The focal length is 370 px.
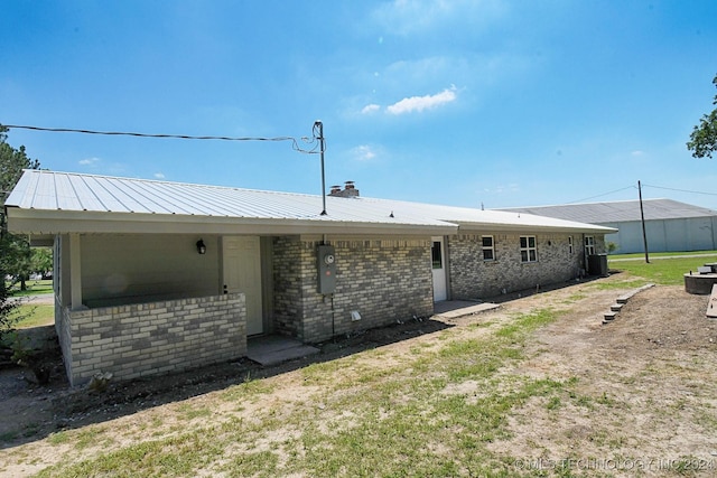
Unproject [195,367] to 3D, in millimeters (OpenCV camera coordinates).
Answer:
(-2500, 1976, 5707)

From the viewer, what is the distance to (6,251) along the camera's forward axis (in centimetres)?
766

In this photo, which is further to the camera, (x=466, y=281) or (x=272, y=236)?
(x=466, y=281)

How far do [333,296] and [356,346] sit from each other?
1.14 meters

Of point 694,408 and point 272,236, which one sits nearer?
point 694,408

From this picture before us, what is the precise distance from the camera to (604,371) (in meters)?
4.96

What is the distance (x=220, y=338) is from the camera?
5.98 m

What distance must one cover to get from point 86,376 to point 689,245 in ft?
151

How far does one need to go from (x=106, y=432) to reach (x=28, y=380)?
297 cm

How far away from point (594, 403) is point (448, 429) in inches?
68.5

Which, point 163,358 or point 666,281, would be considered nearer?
point 163,358

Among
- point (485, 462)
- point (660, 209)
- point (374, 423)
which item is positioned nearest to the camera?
point (485, 462)

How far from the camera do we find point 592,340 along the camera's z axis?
255 inches

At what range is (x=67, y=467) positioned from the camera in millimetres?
3092

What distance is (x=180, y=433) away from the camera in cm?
363

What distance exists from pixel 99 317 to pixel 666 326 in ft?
30.1

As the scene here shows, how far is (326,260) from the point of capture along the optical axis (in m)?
7.19

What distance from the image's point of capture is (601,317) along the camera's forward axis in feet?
27.4

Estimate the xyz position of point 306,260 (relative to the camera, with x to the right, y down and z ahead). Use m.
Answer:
(-0.99, 0.40, 7.04)

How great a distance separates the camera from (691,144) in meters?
19.0

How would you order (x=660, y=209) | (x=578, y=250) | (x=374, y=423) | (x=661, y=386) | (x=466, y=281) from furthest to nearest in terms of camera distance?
1. (x=660, y=209)
2. (x=578, y=250)
3. (x=466, y=281)
4. (x=661, y=386)
5. (x=374, y=423)

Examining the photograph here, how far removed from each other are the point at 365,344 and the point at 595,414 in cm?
399

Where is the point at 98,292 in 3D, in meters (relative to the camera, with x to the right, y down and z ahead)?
(-4.16, 0.86, 5.95)
